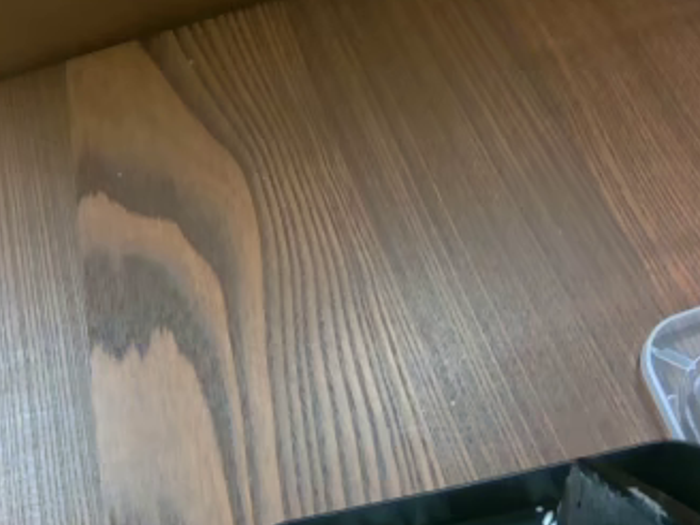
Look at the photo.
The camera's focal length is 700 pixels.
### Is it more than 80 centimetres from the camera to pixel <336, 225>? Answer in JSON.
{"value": false}

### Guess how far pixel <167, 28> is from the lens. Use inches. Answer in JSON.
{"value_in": 17.2}

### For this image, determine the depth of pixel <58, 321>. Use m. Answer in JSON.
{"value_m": 0.346}

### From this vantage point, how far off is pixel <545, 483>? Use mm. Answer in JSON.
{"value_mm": 284}

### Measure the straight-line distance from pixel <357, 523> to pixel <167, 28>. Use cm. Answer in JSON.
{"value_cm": 32.6}

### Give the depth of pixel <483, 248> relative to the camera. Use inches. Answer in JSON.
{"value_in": 14.0}

